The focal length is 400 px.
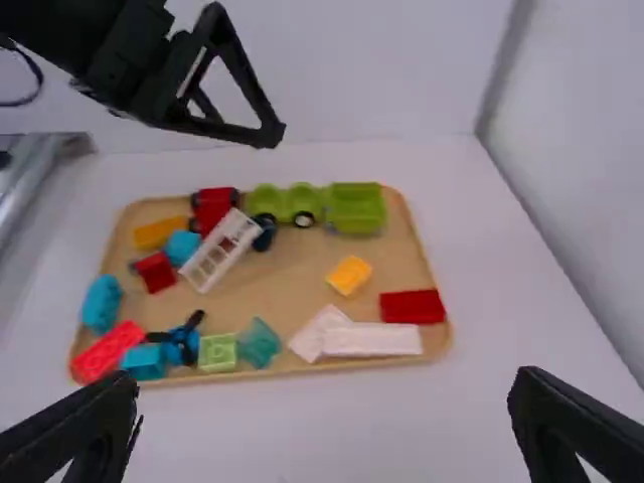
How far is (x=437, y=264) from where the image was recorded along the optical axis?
1.578ft

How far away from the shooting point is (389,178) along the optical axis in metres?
0.597

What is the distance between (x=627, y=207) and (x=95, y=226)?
0.632 m

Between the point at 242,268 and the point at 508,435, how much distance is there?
321 millimetres

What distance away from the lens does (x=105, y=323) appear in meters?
0.394

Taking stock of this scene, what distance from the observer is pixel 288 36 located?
538 millimetres

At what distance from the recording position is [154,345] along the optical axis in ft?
1.223

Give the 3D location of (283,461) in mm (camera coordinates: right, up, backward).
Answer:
(-34, -181, -331)

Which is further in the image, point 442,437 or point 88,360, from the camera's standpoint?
point 88,360

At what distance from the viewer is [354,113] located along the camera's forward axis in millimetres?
631

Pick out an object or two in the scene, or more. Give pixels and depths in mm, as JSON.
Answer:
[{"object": "small yellow block", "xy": [350, 275], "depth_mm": 439}, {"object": "red block", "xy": [412, 307], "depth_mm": 409}]

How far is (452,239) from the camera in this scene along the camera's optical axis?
1.672ft

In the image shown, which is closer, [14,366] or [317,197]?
[14,366]

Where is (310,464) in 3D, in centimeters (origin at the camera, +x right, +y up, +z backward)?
(-1.1, -18.3, -32.9)

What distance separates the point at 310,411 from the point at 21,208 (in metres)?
0.458

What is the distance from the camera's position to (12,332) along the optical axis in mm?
411

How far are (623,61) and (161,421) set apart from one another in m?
0.578

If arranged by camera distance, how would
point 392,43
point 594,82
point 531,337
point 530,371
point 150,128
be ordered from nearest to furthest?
point 530,371, point 531,337, point 594,82, point 392,43, point 150,128
